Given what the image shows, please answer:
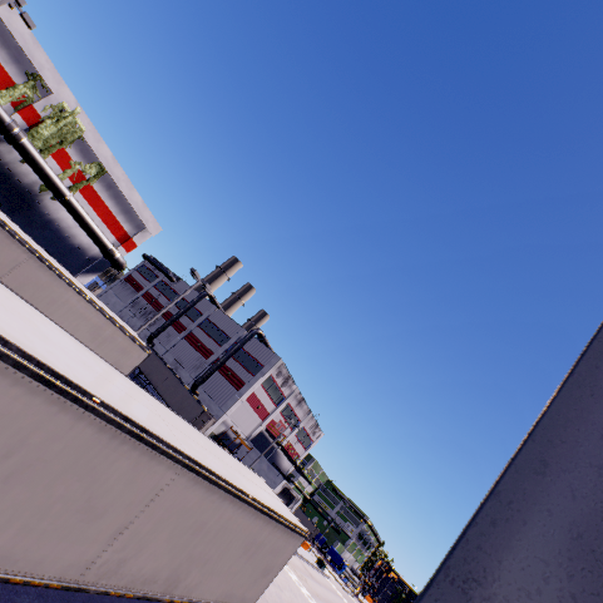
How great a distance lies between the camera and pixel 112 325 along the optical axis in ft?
61.4

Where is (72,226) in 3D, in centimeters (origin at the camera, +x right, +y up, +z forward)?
(-1686, 555, 2904)

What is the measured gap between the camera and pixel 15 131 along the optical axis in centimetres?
2336

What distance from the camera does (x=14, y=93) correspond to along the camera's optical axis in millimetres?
23615

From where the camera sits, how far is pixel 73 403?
561 cm

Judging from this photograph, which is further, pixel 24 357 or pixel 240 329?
pixel 240 329

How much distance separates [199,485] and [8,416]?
4.34 meters

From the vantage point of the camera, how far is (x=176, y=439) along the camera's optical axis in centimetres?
815

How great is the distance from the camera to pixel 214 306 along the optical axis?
64503 millimetres

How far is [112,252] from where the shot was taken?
30.3 m

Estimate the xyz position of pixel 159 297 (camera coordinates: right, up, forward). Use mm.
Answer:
(-24997, 758, 70222)

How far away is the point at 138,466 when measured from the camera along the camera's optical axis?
22.9 feet

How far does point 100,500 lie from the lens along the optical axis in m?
6.73

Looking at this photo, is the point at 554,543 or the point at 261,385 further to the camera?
the point at 261,385

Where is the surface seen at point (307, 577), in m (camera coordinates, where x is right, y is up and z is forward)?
(0.61, -30.31, 45.39)

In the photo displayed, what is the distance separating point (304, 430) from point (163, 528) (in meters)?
61.6

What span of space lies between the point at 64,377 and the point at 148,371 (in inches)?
1851

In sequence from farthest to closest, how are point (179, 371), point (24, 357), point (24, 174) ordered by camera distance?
point (179, 371)
point (24, 174)
point (24, 357)

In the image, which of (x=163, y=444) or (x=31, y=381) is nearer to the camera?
(x=31, y=381)

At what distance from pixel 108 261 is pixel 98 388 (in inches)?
1122

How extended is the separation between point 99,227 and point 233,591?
2708 centimetres

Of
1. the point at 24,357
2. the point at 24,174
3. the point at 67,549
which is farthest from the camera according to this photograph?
the point at 24,174

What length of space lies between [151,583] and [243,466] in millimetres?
5036
